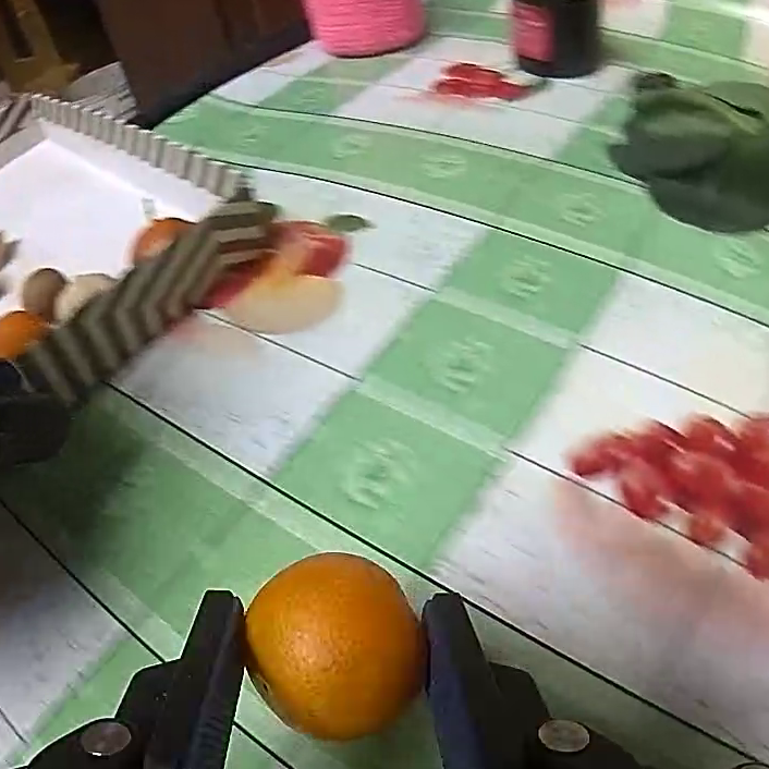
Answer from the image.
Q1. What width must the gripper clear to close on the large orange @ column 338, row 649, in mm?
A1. about 30 millimeters

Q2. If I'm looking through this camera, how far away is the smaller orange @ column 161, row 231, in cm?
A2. about 24.5 centimeters

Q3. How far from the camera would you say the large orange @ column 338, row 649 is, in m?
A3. about 0.104 meters

